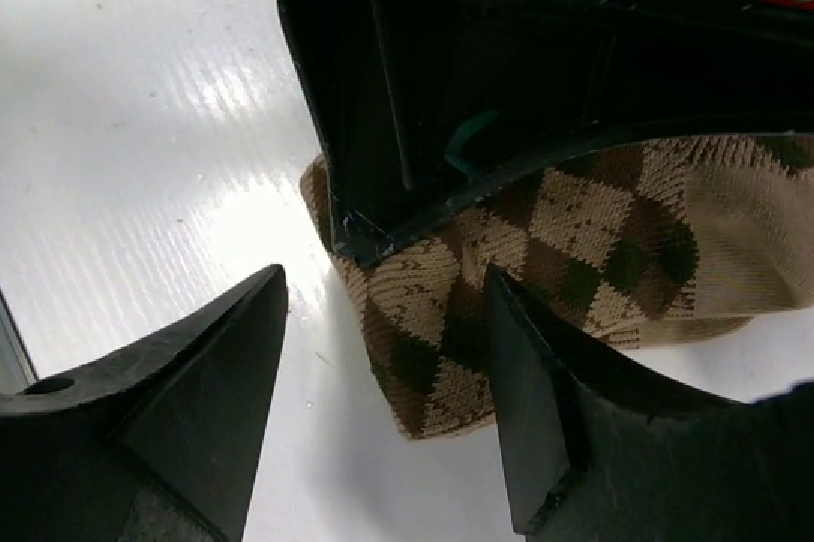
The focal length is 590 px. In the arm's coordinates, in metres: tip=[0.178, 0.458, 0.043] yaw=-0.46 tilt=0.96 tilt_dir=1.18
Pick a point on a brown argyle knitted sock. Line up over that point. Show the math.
Brown argyle knitted sock: at (669, 240)
Going straight down, the gripper lands at: (382, 281)
Error right in the image ≈ 0.075 m
Error up in the image ≈ 0.010 m
Image right, in the arm's axes = (cos(yaw), sin(yaw)) = (cos(-0.46), sin(-0.46)) = (0.896, -0.444)
Image up, in the arm's axes = (-sin(yaw), cos(yaw)) = (0.444, 0.896)
Move = error right · image right + error up · image up = 0.075 · (0.896, -0.444) + 0.010 · (0.444, 0.896) = (0.072, -0.024) m
Target = tip + move = (0.178, 0.458) + (0.072, -0.024) = (0.250, 0.434) m
Distance to move = √(0.072² + (-0.024)²) = 0.076 m
Lined up before the move (within 0.02 m)? 0.076 ≥ 0.02, so no
